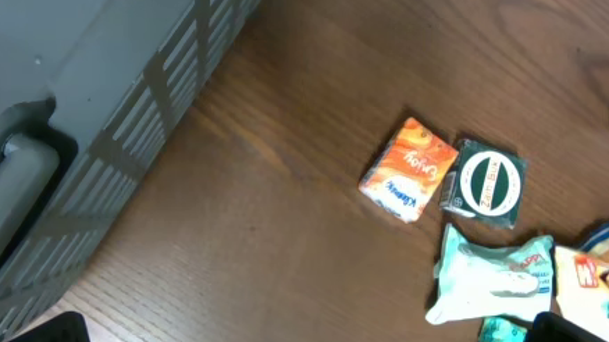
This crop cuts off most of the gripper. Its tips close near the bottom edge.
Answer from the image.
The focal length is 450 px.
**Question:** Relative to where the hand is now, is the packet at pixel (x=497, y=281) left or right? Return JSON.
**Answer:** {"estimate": "right"}

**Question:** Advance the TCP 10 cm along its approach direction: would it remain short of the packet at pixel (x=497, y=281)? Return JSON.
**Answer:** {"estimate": true}

